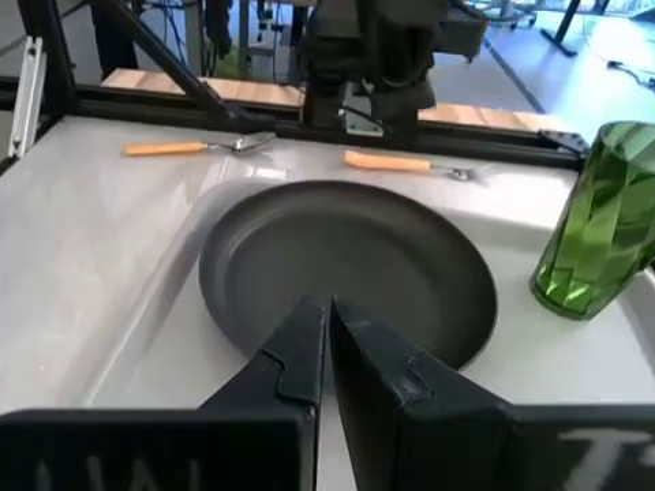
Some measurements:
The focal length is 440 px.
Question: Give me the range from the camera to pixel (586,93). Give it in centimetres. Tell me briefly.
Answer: Its depth is about 325.5 cm.

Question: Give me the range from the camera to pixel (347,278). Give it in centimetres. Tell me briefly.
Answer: Its depth is about 41.5 cm.

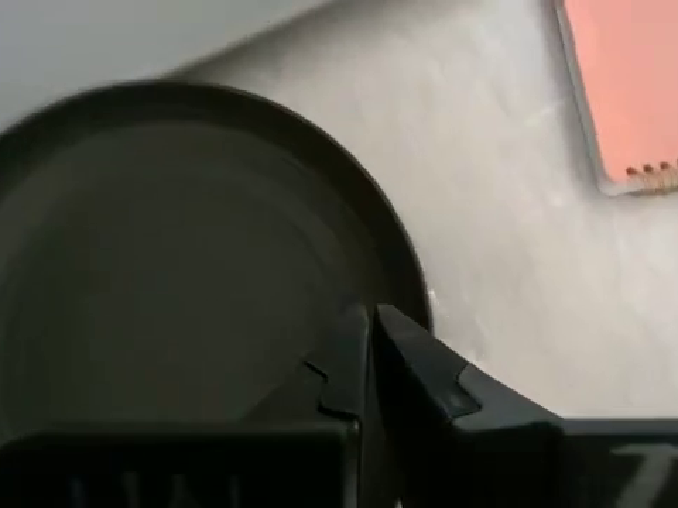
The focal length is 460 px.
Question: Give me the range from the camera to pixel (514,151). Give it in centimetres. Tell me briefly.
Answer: Its depth is about 23.0 cm.

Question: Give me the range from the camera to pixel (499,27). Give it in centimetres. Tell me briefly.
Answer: Its depth is about 23.9 cm.

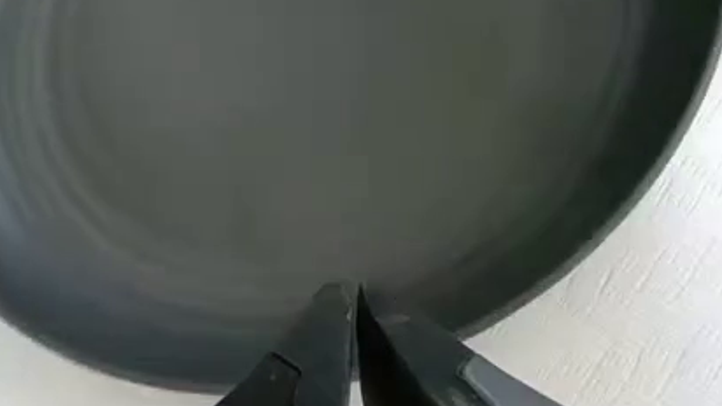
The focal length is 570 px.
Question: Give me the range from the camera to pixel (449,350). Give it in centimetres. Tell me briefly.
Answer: Its depth is about 7.6 cm.

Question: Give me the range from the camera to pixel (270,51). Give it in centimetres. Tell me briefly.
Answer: Its depth is about 18.9 cm.

